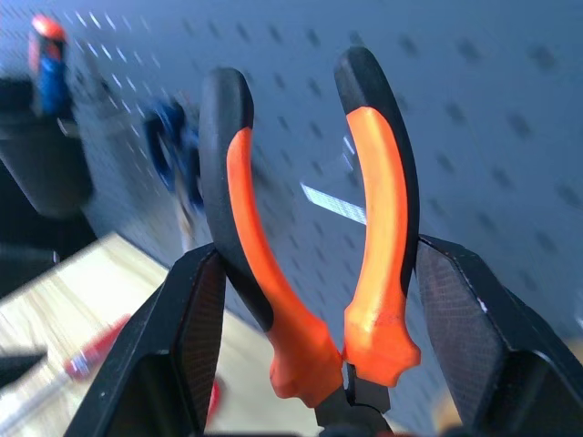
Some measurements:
From this vantage point, how far off is the spot at pixel column 540, row 374?
0.060 m.
What's farther from the viewpoint: the spot at pixel column 314, row 408 or the spot at pixel column 240, row 16?
The spot at pixel column 240, row 16.
How far is it from the spot at pixel column 286, row 289 over to the spot at pixel column 314, row 408?
0.033 m.
The spot at pixel column 139, row 109 is it farther from camera than the spot at pixel column 388, row 142? True or false?
True.
Does the spot at pixel column 205, row 90 fall at a range of less than 0.042 m from the camera? True or false?
False.
How far away does the spot at pixel column 286, row 289 sit from the point where this was shot?
0.088 m.
